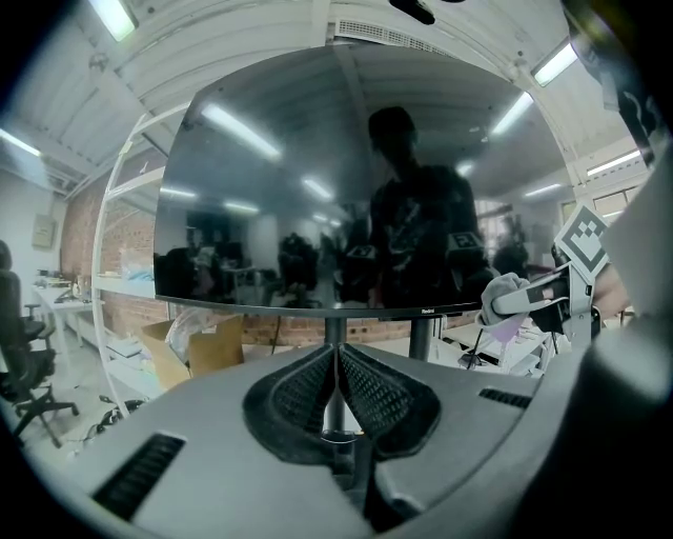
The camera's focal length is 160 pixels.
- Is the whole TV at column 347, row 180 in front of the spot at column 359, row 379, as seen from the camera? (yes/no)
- No.
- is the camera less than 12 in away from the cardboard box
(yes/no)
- No.
